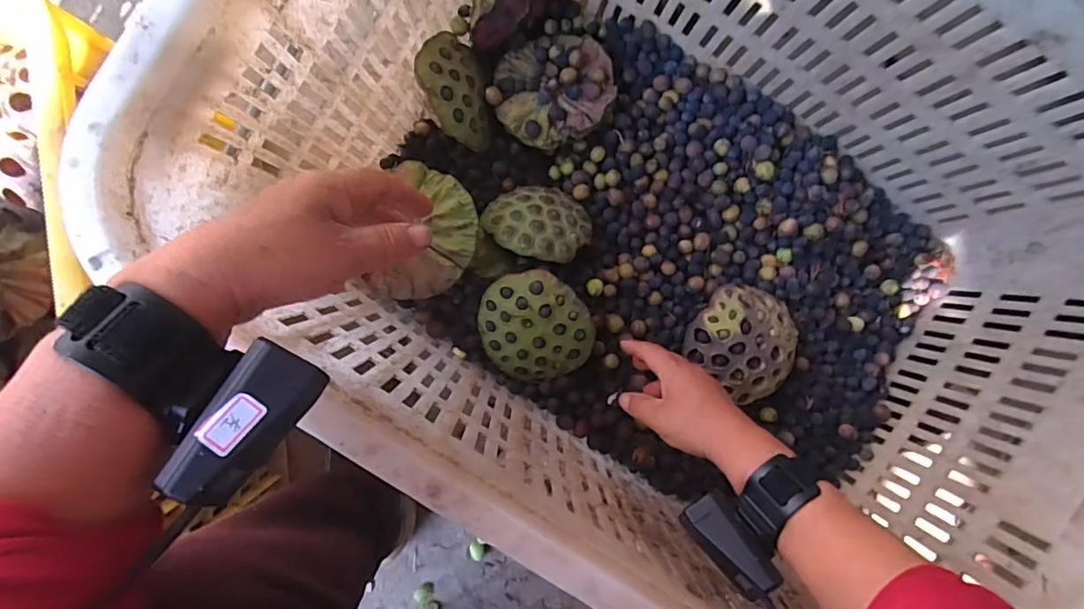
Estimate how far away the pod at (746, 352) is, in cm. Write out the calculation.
Opposite edges: (706, 304), (786, 378)
Real size ≈ 11.5 cm
Size in the image = sqrt((786 - 706)^2 + (378 - 304)^2) = 109 px
Focal length ≈ 540 px
Distance = focal length * real size / size in the image = 540 * 11.5 / 109 = 57.0 cm
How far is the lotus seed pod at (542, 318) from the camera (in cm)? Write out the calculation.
Opposite edges: (477, 326), (595, 326)
Real size ≈ 12.4 cm
Size in the image = 595 - 477 = 118 px
Distance = focal length * real size / size in the image = 540 * 12.4 / 118 = 56.7 cm
